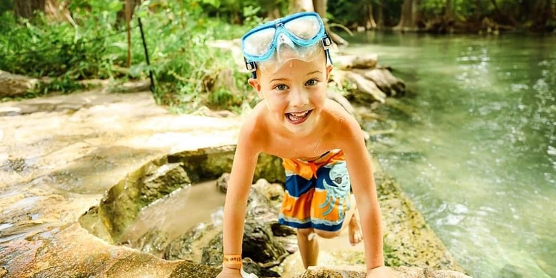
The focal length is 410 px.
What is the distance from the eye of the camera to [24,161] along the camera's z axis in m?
3.20

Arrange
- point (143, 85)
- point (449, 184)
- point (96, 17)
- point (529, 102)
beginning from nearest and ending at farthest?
point (449, 184) < point (143, 85) < point (529, 102) < point (96, 17)

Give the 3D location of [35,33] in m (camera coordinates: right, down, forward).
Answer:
(-4.20, -1.84, 7.20)

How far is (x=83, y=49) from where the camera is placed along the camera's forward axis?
652 centimetres

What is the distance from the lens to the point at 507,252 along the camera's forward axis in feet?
9.97

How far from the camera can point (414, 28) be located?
1065 inches

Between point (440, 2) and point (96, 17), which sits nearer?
point (96, 17)

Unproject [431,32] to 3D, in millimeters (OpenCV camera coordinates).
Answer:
(9329, -6461, 25172)

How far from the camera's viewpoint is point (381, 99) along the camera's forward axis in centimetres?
784

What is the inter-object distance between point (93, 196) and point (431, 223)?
2.63 metres

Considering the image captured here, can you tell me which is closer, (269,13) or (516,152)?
(516,152)

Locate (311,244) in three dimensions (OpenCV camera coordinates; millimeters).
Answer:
(194, 613, 2418)

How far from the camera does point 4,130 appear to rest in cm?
399

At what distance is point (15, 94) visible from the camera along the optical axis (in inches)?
214

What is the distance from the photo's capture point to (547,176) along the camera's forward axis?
13.8 feet

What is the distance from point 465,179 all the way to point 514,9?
2455 centimetres

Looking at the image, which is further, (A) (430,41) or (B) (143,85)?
(A) (430,41)

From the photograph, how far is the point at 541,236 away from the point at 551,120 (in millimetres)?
3552

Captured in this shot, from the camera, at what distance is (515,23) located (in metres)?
23.5

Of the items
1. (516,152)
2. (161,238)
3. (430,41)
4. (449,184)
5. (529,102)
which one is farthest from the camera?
(430,41)

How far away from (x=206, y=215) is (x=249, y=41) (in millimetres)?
2139

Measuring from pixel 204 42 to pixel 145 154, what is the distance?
3.53m

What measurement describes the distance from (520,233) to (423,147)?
204cm
